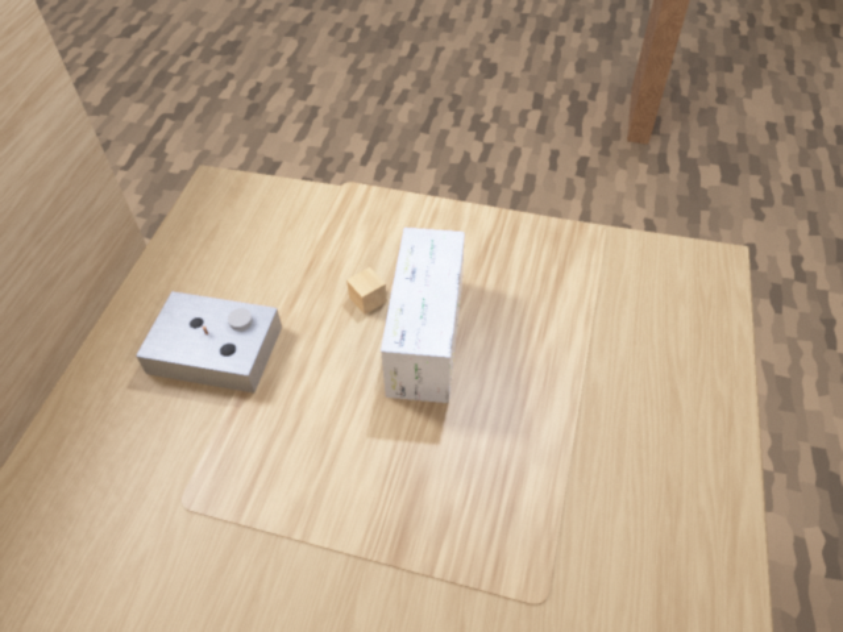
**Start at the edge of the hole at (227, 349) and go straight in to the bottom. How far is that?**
0.015 meters

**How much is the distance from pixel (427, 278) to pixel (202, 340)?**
0.237 meters

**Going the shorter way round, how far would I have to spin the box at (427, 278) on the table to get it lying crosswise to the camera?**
83°

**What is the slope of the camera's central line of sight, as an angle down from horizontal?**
52°

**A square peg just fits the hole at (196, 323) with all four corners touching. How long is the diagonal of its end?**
0.015 meters

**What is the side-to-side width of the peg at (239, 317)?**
0.024 meters

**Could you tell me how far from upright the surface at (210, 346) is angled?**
90°

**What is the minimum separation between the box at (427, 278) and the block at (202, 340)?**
0.125 meters

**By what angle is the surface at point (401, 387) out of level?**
90°

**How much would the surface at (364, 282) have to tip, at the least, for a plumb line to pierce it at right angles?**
0°

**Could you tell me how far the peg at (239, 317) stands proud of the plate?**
0.008 meters

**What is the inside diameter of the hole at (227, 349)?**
0.018 meters

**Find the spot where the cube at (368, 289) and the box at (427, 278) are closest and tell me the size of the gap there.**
0.017 meters

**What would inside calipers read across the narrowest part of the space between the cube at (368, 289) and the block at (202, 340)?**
0.080 meters

